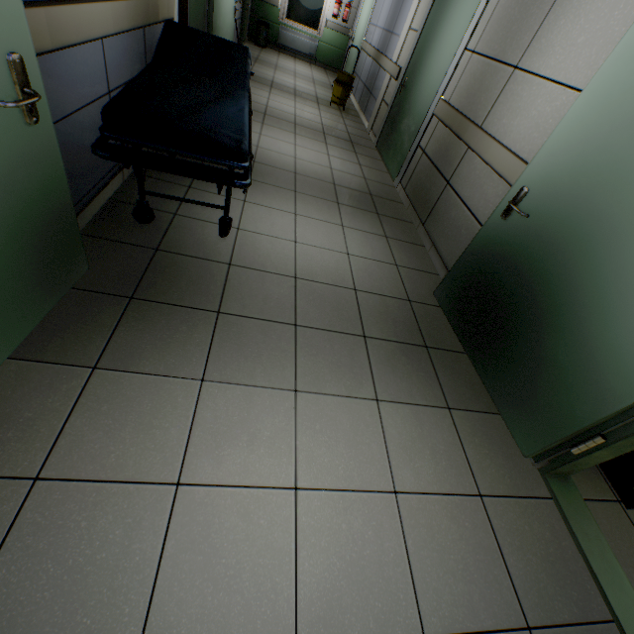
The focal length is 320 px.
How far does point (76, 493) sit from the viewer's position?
119 centimetres

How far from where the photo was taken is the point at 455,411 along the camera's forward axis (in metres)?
2.02

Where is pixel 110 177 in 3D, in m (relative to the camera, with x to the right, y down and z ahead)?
(-1.61, -1.08, 2.46)

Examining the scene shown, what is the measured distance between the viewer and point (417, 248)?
3.44m

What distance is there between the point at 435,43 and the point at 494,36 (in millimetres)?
1459

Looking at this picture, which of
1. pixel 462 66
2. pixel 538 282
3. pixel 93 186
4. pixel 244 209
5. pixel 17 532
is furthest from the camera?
pixel 462 66

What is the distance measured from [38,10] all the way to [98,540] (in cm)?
221

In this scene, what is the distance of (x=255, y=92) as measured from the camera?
5.84m

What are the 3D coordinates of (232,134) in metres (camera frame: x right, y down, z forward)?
(-0.50, -1.08, 1.88)

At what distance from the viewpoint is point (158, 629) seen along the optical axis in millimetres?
1022

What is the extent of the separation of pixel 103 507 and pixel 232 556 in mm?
517

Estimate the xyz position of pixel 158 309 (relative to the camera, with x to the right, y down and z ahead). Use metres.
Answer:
(-0.94, -0.04, 1.88)

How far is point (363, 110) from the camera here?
22.8 feet

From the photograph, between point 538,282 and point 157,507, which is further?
point 538,282

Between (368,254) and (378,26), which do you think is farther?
(378,26)

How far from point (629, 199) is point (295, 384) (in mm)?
1897

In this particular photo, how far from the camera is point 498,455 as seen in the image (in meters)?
1.88

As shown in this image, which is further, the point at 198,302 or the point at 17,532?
the point at 198,302

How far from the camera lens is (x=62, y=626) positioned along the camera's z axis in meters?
0.97

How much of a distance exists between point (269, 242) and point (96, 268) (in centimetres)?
126

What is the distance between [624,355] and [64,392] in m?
2.57

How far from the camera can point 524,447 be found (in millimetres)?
1890

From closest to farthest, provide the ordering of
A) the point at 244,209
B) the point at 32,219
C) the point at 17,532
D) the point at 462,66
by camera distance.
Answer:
1. the point at 17,532
2. the point at 32,219
3. the point at 244,209
4. the point at 462,66
